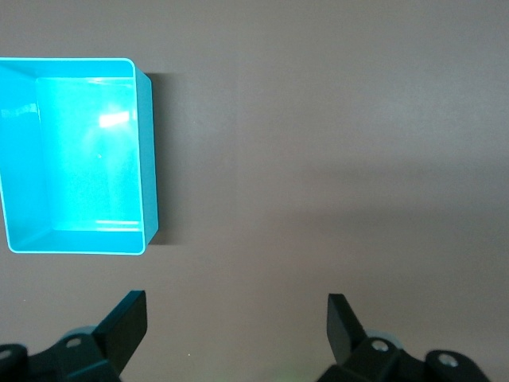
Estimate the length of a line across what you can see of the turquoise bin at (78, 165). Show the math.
True size: about 32.7 cm
Edge pixels: (79, 58), (79, 252)
Size in the image = 252 - 58 = 194 px
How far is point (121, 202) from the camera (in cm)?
61.9
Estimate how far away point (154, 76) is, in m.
0.572
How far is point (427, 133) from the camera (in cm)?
58.4
